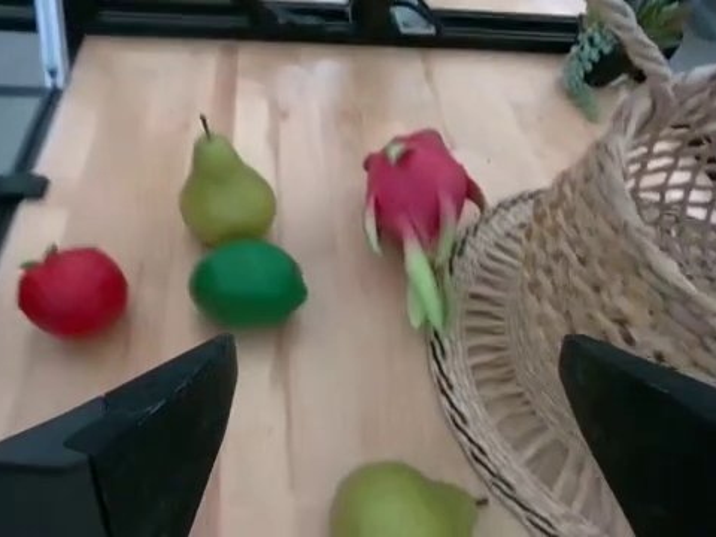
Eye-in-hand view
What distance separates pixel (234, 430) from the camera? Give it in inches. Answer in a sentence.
Pixel (234, 430) is at a depth of 12.9 in.
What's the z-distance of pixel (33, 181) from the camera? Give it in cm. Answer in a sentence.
Relative to the camera, pixel (33, 181) sits at a depth of 42.4 cm.
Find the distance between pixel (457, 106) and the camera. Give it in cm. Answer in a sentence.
Pixel (457, 106) has a depth from the camera of 57.8 cm.
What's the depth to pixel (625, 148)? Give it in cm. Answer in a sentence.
The depth of pixel (625, 148) is 23.8 cm.
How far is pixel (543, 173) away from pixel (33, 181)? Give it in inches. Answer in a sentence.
Pixel (33, 181) lies at a distance from pixel (543, 173) of about 19.7 in.
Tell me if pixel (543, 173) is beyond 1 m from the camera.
no
